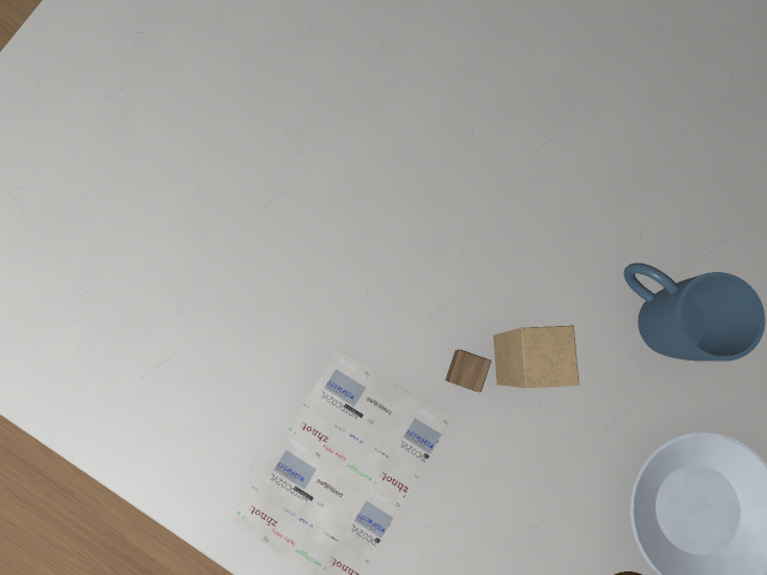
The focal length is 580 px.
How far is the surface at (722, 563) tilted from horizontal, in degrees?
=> 30
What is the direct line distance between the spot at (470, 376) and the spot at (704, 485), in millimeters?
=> 252
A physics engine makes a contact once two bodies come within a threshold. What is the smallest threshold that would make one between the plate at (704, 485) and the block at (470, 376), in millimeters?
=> 164
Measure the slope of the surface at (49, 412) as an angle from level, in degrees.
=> 0
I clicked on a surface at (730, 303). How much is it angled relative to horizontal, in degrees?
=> 88
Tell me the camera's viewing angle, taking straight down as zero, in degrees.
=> 8
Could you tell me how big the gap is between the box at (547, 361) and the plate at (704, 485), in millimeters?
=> 115
